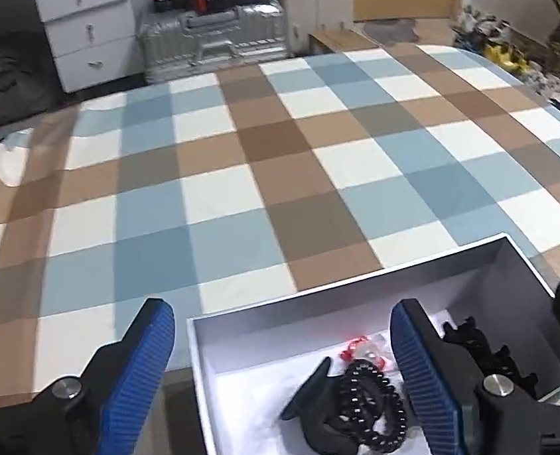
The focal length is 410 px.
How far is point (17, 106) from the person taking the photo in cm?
134.9

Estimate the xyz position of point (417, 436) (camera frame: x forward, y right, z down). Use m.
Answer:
(0.193, 0.074, 0.114)

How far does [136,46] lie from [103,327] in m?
1.345

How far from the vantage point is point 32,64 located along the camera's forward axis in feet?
4.470

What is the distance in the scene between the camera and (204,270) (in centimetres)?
28.9

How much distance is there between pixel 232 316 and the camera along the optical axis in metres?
0.191

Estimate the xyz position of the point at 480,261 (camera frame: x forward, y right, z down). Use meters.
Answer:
(0.219, 0.118, 0.021)

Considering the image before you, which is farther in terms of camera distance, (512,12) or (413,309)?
(512,12)

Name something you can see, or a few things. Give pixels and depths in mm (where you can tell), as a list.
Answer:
- checked table [282,164]: 370 mm
- white open box [215,416]
- black bead bracelet [375,406]

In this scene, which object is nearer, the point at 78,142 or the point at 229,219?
the point at 229,219

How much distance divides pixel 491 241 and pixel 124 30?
1.440 metres

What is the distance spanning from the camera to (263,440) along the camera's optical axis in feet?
0.652

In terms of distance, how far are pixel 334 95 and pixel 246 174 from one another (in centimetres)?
17.1

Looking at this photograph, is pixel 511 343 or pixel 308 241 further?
pixel 308 241

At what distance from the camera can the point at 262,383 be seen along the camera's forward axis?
0.223m

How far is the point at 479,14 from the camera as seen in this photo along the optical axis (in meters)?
1.696

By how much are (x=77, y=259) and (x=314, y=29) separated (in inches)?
53.96

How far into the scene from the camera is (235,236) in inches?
12.23
